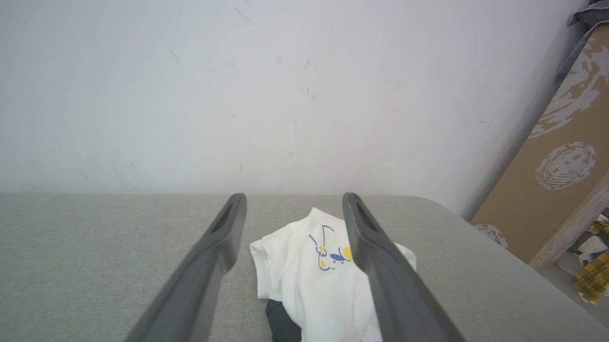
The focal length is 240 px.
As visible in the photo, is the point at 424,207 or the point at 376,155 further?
the point at 376,155

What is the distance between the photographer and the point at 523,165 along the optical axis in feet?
2.83

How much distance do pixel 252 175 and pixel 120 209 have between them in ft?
0.96

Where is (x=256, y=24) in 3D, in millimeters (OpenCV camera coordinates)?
(-91, -279, 438)

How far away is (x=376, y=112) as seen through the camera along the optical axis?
0.61 m

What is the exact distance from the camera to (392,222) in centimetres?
46.4

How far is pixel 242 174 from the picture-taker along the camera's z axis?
1.938 feet

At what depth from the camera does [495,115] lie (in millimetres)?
749

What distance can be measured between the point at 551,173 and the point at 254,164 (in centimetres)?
99.6

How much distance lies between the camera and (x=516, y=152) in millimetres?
886

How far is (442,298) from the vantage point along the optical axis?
31.4cm

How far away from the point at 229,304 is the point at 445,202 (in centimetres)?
89.0

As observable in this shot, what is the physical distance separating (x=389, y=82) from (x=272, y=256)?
1.645ft

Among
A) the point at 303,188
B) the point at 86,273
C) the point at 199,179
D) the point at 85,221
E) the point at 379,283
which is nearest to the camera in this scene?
the point at 379,283

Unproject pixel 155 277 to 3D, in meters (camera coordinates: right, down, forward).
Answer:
(-0.162, 0.116, 0.254)

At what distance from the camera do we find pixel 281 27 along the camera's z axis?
451 millimetres

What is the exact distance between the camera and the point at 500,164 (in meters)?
0.89

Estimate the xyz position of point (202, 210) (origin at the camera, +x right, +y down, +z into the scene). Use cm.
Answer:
(-16.6, 6.4, 38.3)

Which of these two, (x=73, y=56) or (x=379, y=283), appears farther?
(x=73, y=56)

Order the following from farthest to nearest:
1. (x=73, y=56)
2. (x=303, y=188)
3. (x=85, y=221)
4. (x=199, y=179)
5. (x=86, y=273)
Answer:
(x=303, y=188), (x=199, y=179), (x=73, y=56), (x=85, y=221), (x=86, y=273)

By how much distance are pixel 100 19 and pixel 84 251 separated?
37.2cm

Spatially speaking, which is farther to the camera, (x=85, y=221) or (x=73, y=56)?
(x=73, y=56)

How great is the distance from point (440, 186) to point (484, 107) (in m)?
0.29
